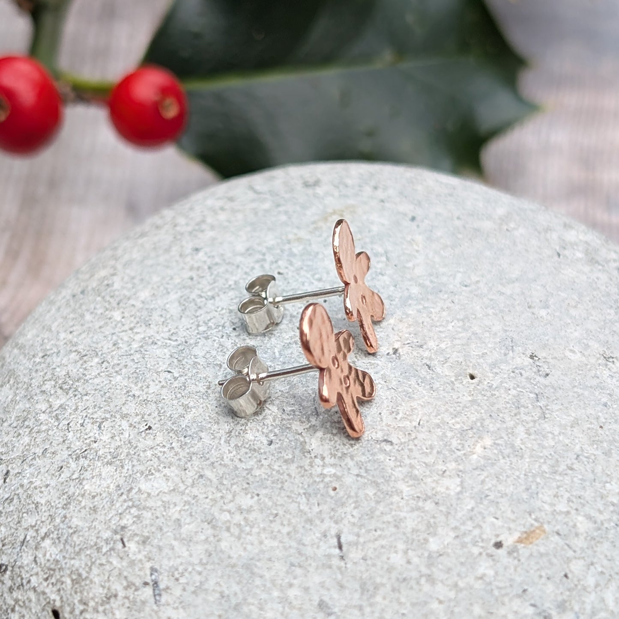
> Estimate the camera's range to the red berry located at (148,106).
Its depth is about 115 millimetres.
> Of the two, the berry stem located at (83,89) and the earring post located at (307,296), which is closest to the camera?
I'd say the earring post.
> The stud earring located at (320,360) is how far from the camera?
I'd say 80 millimetres.
